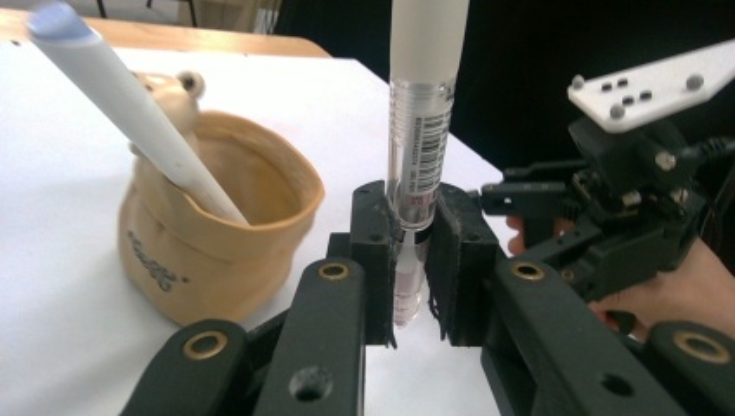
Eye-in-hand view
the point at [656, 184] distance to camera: 17 centimetres
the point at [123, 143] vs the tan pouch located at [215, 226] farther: the point at [123, 143]
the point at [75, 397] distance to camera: 14 centimetres
